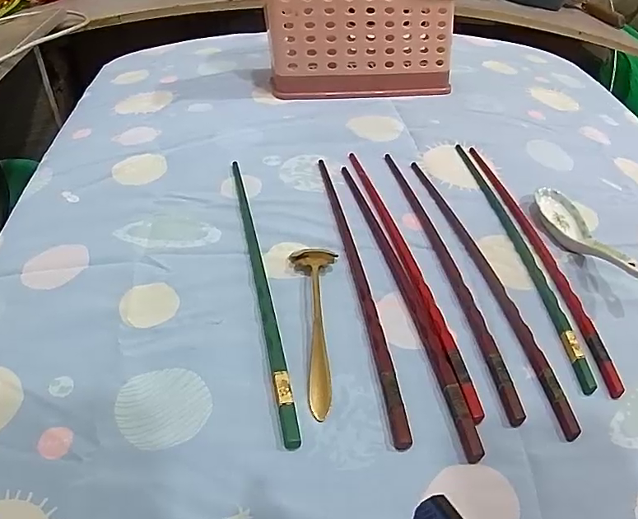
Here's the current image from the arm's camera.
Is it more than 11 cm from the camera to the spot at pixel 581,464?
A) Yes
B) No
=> A) Yes
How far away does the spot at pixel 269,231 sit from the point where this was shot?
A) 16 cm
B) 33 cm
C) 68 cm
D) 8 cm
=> B) 33 cm
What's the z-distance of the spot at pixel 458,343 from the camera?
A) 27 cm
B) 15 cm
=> A) 27 cm
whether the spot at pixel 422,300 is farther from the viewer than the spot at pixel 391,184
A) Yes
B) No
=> B) No
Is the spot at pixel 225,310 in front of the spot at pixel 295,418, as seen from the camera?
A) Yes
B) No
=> B) No
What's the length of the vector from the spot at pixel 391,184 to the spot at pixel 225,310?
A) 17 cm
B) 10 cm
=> A) 17 cm
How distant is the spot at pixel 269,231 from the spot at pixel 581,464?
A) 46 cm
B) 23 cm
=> B) 23 cm
